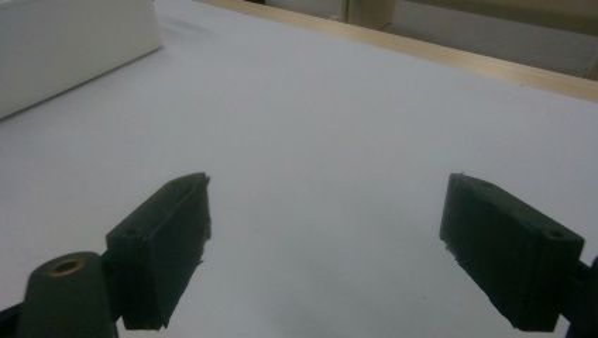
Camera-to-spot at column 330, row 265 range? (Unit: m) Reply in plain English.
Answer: Estimated at 0.193 m.
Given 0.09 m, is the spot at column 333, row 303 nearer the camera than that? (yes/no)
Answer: No
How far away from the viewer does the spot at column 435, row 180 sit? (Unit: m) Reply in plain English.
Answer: It's 0.237 m away.
